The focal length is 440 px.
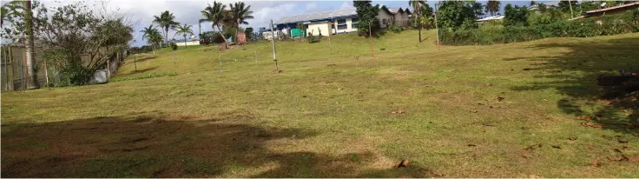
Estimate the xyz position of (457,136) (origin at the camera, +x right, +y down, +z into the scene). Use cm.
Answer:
(205, 70, 653)

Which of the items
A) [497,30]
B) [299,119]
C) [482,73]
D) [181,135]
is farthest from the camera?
[497,30]

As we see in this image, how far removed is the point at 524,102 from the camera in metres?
9.28

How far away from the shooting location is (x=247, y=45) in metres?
53.5

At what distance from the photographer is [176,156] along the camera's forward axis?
5391 millimetres

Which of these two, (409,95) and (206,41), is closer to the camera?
(409,95)

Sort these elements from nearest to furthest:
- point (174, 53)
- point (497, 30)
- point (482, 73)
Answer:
point (482, 73)
point (497, 30)
point (174, 53)

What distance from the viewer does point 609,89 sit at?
357 inches

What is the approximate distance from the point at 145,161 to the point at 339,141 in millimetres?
2600

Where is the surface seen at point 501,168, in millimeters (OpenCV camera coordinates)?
(2049, 885, 4977)

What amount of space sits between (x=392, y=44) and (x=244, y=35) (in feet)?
80.3

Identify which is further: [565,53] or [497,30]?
[497,30]

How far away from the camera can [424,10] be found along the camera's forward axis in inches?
2159

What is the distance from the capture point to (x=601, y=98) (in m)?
9.04

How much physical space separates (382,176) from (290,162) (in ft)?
3.79

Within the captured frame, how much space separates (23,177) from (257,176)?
2.37 metres

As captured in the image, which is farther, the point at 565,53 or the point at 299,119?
the point at 565,53

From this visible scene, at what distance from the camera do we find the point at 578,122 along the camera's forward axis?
292 inches

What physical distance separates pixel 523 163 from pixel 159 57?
50.9m

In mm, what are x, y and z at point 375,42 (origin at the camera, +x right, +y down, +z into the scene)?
(6048, -5110, 47719)

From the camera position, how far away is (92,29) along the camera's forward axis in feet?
85.9

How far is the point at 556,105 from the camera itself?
345 inches

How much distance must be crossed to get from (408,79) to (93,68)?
1746cm
